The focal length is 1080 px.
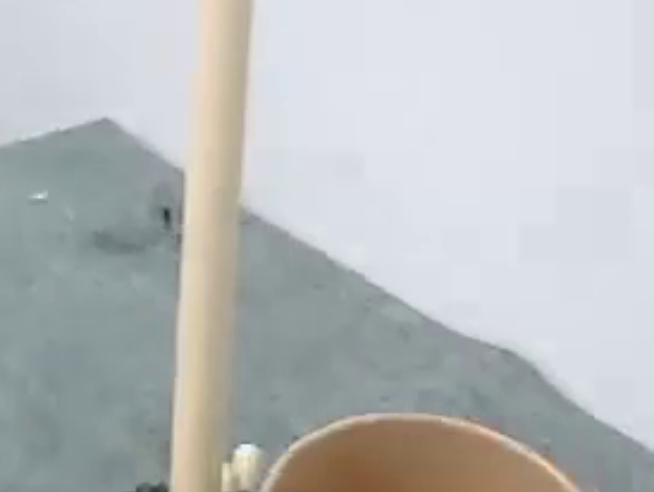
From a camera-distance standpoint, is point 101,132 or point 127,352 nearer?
point 127,352

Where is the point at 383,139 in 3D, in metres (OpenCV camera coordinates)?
(0.034, -0.065, 0.670)

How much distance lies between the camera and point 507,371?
0.625 metres

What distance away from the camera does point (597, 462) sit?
0.565 meters

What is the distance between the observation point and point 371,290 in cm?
68.2

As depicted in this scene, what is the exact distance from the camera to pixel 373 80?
66.1 centimetres

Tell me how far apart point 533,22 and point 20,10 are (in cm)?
51.0

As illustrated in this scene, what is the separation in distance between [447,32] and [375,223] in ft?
0.444

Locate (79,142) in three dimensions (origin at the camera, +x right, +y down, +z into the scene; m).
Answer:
(-0.185, -0.078, 0.804)

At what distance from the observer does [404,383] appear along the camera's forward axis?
23.72 inches

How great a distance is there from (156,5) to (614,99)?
371 mm

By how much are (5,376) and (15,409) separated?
0.095 ft

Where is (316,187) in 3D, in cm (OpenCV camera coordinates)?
(-0.7, -3.9, 72.3)

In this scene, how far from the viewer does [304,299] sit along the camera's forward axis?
2.167ft

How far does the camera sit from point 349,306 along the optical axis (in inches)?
26.02

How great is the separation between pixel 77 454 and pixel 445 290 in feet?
0.842

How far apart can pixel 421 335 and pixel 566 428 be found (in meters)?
0.102

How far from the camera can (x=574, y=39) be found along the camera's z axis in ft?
1.846

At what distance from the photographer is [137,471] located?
513 mm
